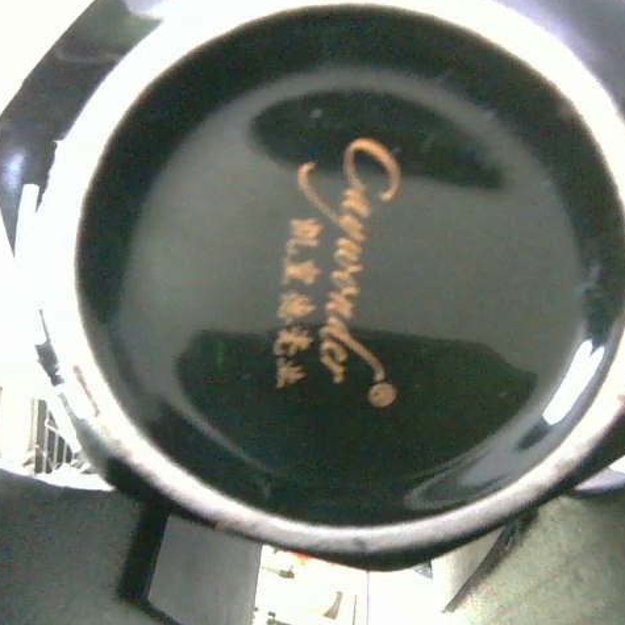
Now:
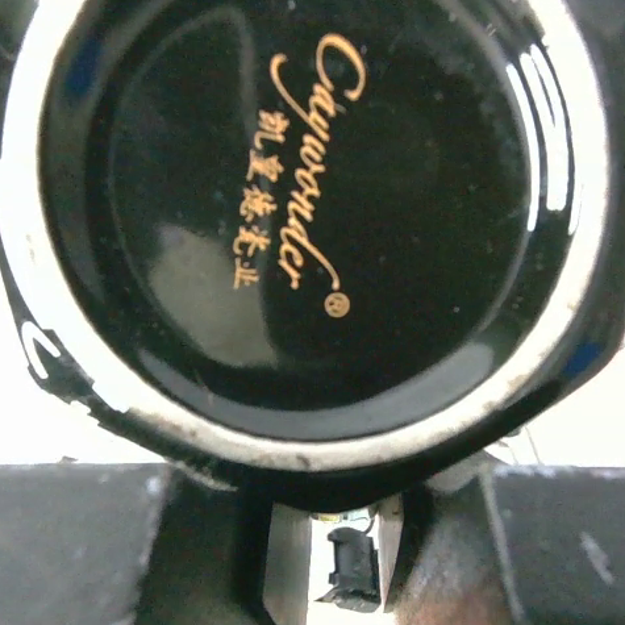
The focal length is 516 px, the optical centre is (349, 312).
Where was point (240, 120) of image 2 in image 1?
moved
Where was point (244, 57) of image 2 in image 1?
moved
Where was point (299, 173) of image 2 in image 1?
moved
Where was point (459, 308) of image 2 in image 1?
moved
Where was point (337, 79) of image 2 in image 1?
moved
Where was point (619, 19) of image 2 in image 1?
moved
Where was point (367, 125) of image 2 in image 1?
moved
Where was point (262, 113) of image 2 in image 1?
moved
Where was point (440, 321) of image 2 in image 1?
moved
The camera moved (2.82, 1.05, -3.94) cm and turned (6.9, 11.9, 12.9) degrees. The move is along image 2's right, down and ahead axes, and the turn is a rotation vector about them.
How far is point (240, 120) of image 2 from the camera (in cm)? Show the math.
In image 1: it moved, so can't triangulate
Depth ≈ 6.5 cm
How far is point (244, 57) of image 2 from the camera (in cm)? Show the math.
In image 1: it moved, so can't triangulate
Depth ≈ 6.3 cm
